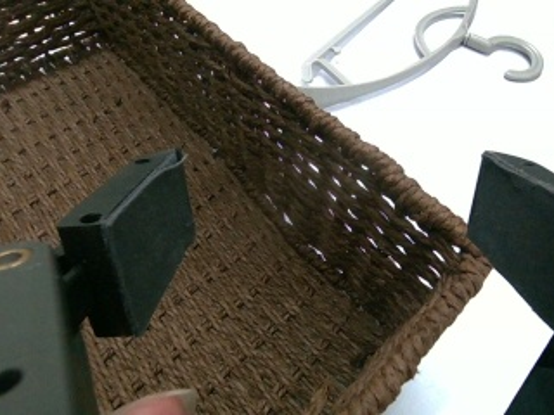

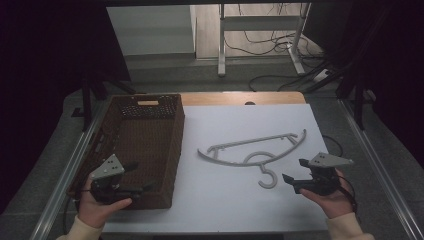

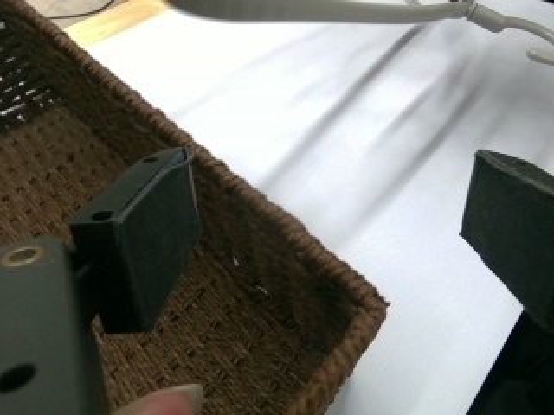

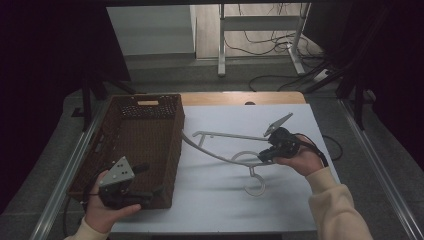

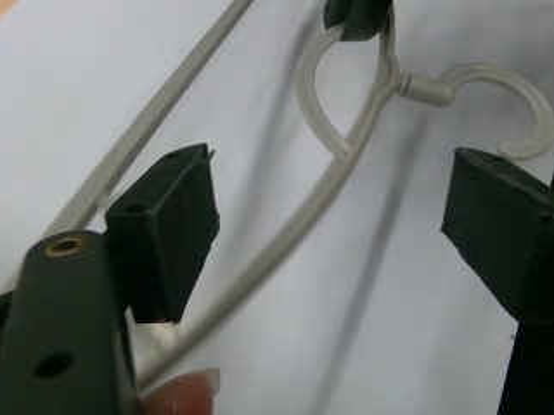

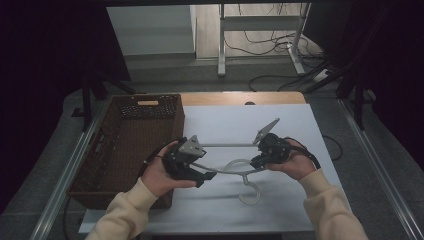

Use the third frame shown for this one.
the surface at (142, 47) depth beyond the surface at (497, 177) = 0.350 meters
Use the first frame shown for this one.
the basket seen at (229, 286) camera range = 0.237 meters
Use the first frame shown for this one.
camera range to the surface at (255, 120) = 0.205 meters
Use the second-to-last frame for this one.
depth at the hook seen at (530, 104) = 0.290 meters
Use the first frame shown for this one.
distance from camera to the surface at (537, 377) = 0.292 meters
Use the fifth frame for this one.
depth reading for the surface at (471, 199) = 0.096 meters
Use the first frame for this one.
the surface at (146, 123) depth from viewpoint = 0.313 meters
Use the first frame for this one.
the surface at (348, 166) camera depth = 0.156 meters
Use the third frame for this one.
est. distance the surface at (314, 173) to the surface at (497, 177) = 0.235 meters
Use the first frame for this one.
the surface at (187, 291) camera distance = 0.235 meters
